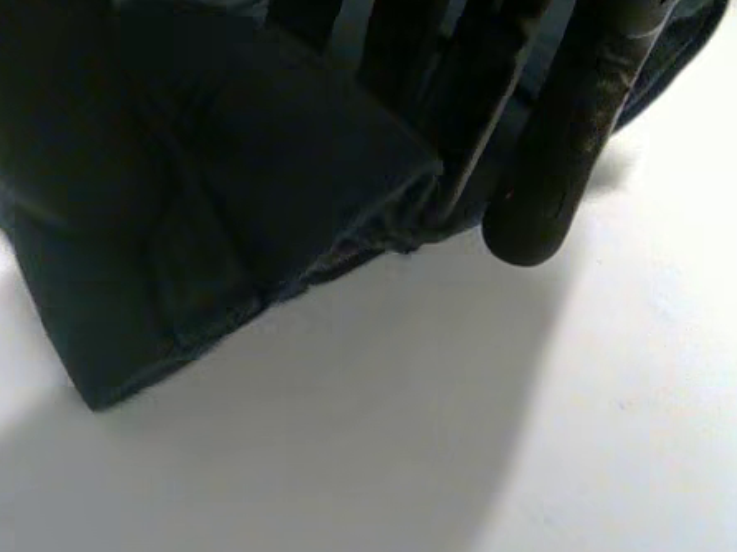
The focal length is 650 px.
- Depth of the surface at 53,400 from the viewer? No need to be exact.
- approximately 123 mm
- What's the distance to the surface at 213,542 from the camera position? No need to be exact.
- approximately 118 mm
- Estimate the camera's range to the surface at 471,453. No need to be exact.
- approximately 151 mm
